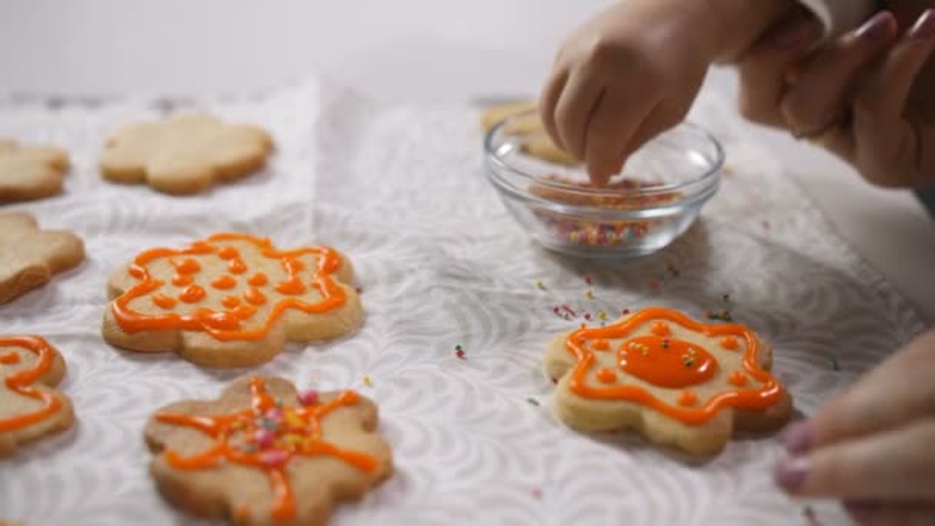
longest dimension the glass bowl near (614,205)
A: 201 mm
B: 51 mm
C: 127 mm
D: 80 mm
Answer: D
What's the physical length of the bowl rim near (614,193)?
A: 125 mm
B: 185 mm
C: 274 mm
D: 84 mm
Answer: D
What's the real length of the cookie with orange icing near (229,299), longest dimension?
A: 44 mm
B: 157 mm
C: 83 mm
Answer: C
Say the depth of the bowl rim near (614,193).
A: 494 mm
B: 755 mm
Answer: A
